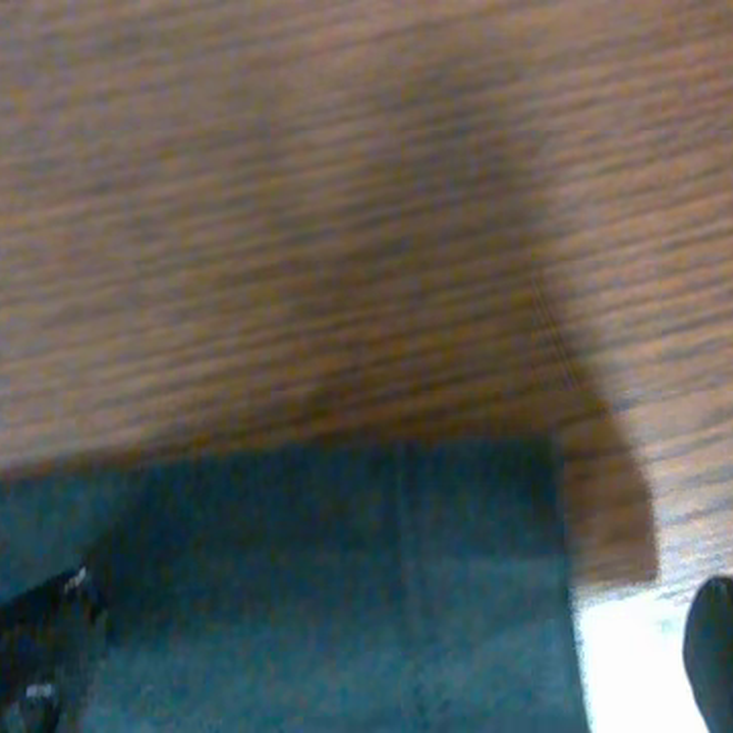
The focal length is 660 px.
Operator: Say whether the cloth at (334, 577) is less than 0.9 inches from the pincer tips.
(A) No
(B) Yes
Robot: (B) Yes
